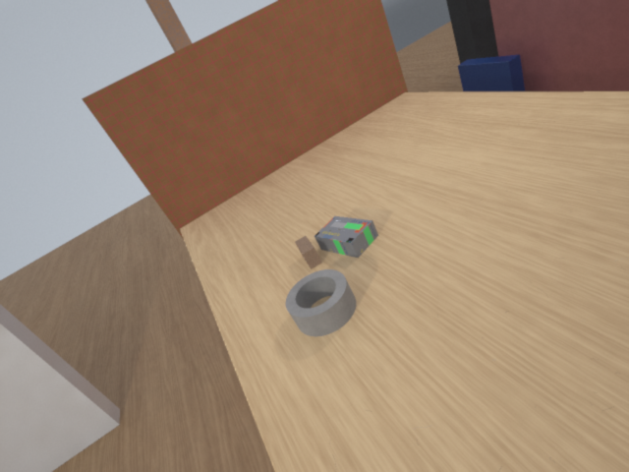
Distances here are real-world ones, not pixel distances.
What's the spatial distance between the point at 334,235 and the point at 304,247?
approximately 6.9 cm
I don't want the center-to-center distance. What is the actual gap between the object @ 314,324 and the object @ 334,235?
approximately 8.5 cm
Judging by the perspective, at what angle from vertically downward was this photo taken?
approximately 61°
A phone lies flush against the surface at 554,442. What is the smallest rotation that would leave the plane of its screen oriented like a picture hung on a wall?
approximately 90°
